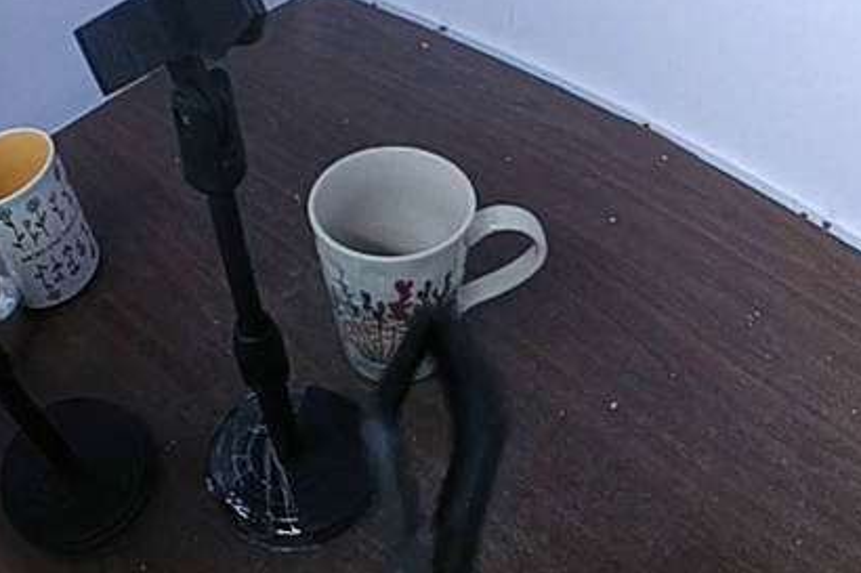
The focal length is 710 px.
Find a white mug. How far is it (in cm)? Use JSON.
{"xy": [393, 215], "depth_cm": 45.0}
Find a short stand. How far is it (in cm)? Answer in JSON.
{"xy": [80, 456], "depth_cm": 42.5}
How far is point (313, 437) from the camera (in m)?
0.430
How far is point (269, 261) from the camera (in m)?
0.552
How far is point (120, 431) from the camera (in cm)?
44.0
